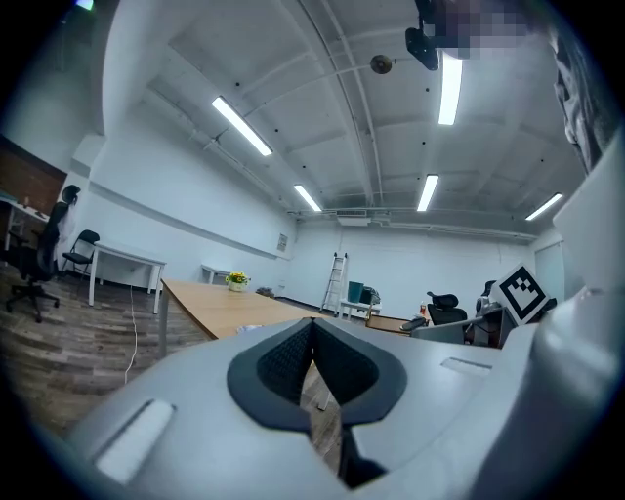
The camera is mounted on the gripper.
Estimate the camera's range to the table at 219,305. (in m) Just the number.
0.71

camera to the surface at 281,121 distance pls
(in m) Just the number.
2.10

Would the surface at 249,150 be farther from the viewpoint than the surface at 440,220? Write 1 for yes and 0 for no.
0

The surface at 334,290 or the surface at 205,330: which one is farther away from the camera?
surface at 334,290

Give me the depth of the surface at 371,140. (in m) Just the number.
2.26

How far from the camera would you say the surface at 276,196 is, in m? Just the number.
3.97

So how far is the table at 219,305 from the surface at 205,330, in m? Just the number.
0.32

